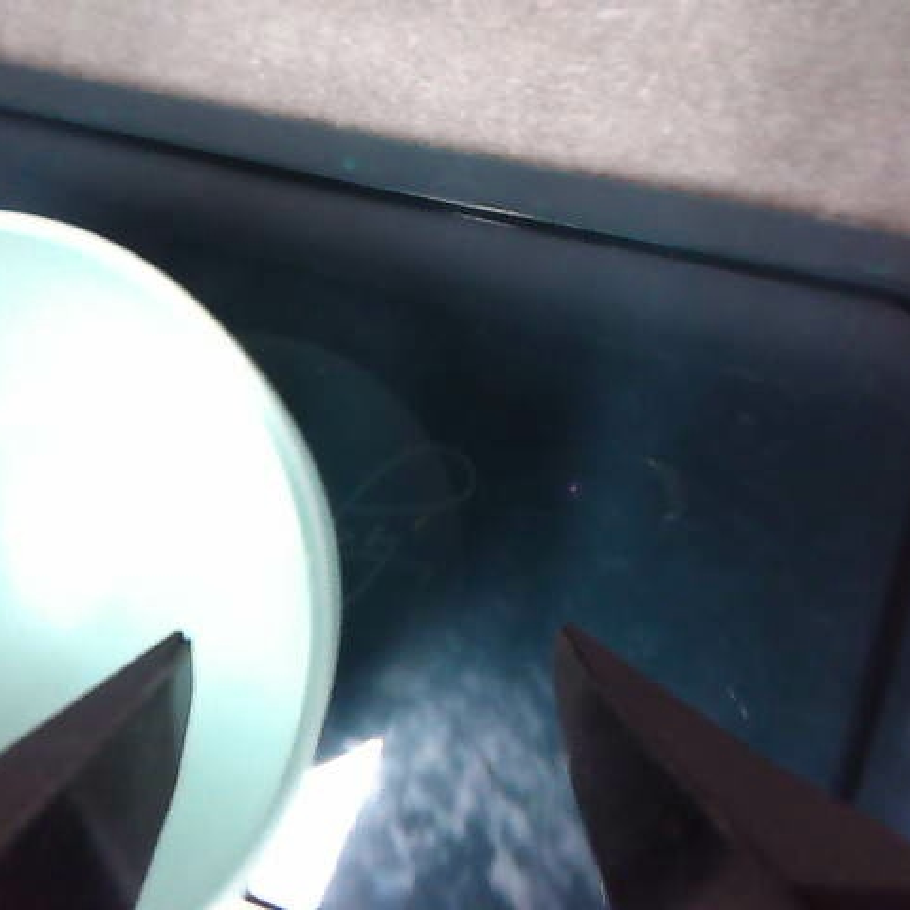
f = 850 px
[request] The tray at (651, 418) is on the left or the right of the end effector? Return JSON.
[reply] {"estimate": "right"}
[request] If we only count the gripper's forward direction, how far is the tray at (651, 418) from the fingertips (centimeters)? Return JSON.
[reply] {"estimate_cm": 4.5}
